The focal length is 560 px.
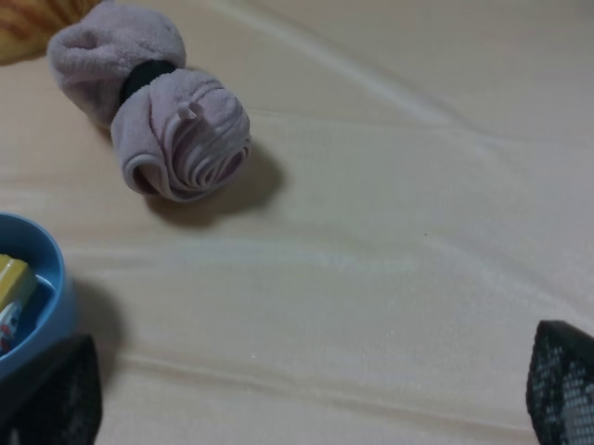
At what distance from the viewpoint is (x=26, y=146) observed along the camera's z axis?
0.48 meters

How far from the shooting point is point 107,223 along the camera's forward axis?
0.44 metres

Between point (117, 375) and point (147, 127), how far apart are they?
168mm

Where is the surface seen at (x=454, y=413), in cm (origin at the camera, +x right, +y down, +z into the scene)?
(10.0, 12.3, 36.9)

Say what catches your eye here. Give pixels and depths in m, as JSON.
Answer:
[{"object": "block", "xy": [13, 281], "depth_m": 0.369}]

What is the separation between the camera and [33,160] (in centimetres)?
47.1

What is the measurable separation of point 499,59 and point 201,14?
0.31 m

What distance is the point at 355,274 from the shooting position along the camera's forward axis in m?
0.42

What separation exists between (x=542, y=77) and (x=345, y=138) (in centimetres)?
21.9

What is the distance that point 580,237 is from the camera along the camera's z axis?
0.45 m

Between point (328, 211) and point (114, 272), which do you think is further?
point (328, 211)

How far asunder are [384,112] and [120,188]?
245 millimetres

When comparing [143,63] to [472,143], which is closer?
[143,63]

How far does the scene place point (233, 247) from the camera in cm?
43.3

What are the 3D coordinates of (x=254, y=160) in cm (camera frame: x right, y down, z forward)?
(-3.8, -5.3, 48.4)

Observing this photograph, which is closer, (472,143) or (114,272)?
(114,272)

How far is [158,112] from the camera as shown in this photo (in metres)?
0.40

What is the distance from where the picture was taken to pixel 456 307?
41.3 centimetres
